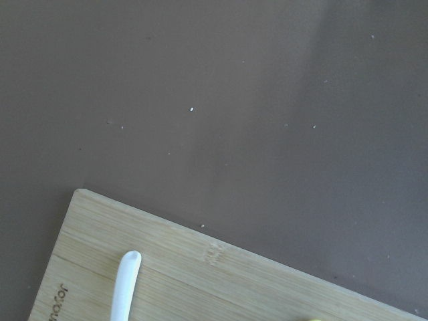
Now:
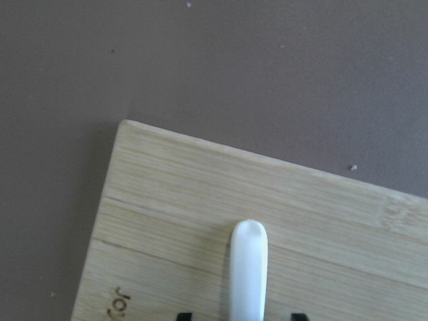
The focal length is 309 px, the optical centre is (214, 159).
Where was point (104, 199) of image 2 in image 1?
[61, 232]
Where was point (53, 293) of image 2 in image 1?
[29, 286]
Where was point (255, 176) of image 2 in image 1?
[140, 226]
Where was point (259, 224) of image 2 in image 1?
[138, 253]
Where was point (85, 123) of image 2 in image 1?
[60, 187]
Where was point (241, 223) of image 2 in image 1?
[128, 252]
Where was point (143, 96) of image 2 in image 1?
[93, 175]
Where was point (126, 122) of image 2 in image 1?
[78, 190]
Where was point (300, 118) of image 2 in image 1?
[175, 194]
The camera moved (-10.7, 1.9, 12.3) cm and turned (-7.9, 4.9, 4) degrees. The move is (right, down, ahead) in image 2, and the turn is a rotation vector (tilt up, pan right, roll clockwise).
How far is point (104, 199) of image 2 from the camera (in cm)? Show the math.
Same point in image 1: (61, 232)
Lens distortion: small
With the camera's turn undone = (61, 232) rotated by (7.9, -4.9, -4) degrees = (35, 202)
Disparity in x = 35 - 104 = -69 px
Pixels from centre = 35 - 214 = -179 px
Depth = (focal length × move right - pixels from centre × move ahead) / disparity = (309 × (-10.7) - (-179) × 12.3) / (-69) = (-3306.3 - (-2201.7)) / (-69) = -1104.6 / (-69) = 16.0 cm
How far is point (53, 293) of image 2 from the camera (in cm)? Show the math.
Same point in image 1: (29, 286)
Lens distortion: small
With the camera's turn undone = (29, 286) rotated by (7.9, -4.9, -4) degrees = (10, 257)
Disparity in x = 10 - 53 = -43 px
Pixels from centre = 10 - 214 = -204 px
Depth = (focal length × move right - pixels from centre × move ahead) / disparity = (309 × (-10.7) - (-204) × 12.3) / (-43) = (-3306.3 - (-2509.2)) / (-43) = -797.1 / (-43) = 18.5 cm
